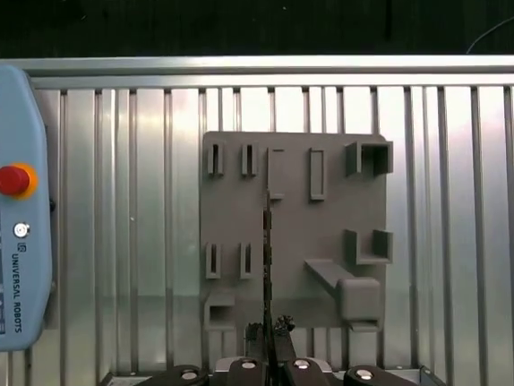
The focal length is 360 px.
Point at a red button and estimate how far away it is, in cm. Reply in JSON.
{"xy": [11, 179], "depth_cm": 33.6}
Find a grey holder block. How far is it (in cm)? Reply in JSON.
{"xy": [381, 239], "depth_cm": 37.5}
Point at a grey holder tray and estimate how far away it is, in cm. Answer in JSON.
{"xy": [323, 179], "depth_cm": 38.5}
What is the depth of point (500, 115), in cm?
41.1
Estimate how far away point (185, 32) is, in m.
1.233
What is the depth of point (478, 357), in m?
0.402
